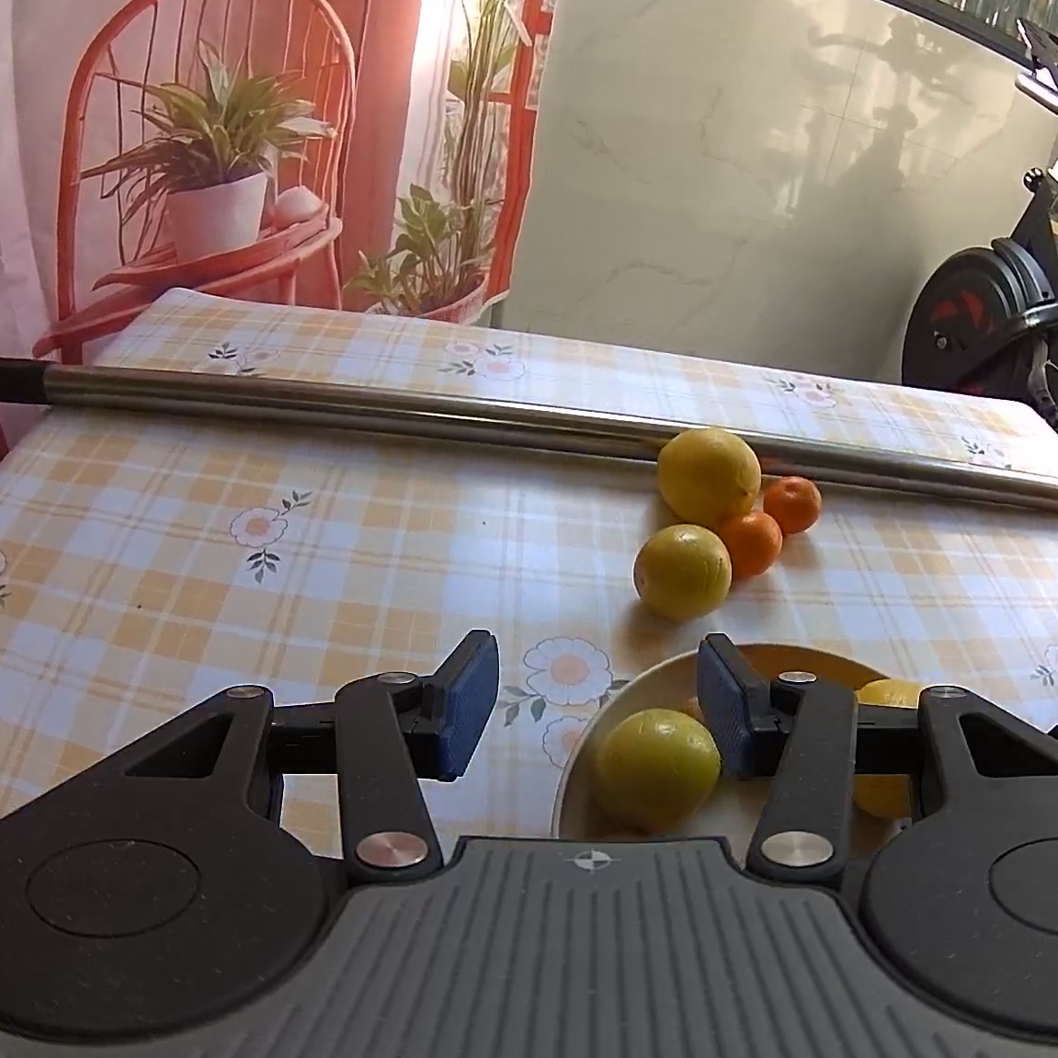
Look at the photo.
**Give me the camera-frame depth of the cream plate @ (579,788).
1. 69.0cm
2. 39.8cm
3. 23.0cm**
3.

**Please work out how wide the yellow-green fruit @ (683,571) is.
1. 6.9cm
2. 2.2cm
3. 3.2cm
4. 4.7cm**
4.

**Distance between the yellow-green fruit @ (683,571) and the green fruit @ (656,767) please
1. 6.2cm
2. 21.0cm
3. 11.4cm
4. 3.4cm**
3.

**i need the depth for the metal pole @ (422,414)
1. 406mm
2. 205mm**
1.

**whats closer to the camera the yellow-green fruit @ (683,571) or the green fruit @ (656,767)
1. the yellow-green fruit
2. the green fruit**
2.

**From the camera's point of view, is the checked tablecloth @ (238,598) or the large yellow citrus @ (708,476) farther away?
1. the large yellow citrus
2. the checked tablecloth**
1.

